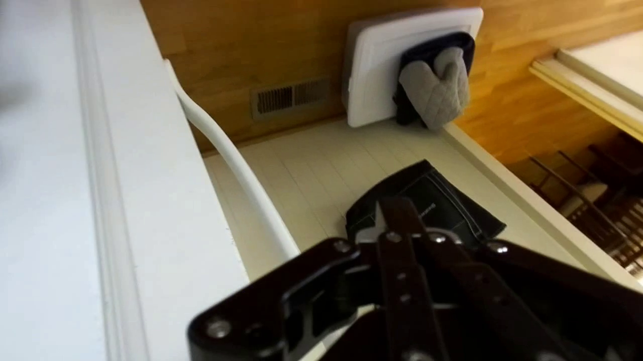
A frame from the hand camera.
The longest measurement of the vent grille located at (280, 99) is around 295mm.
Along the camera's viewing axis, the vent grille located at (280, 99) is 1318mm out.
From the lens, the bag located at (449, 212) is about 1080mm away.
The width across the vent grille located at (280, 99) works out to 95mm.
